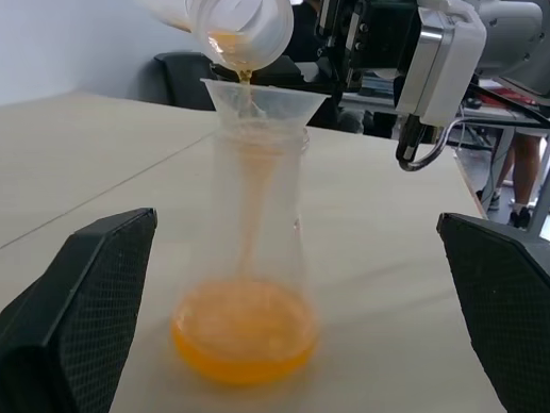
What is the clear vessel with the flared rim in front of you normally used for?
It is normally used for holding liquids.
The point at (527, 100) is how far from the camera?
32.0 centimetres.
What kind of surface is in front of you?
It is a pale, smooth tabletop with a thin seam running across it.
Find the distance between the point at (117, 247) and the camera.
7.7 centimetres.
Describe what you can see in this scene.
A robot arm is tipping a clear container so that orange liquid pours into a tall, clear vessel with a flared rim, where some has already collected at the bottom. Two dark gripper fingers frame the view on the left and right. In the background there are a dark chair, a pale wall and part of a person's legs.
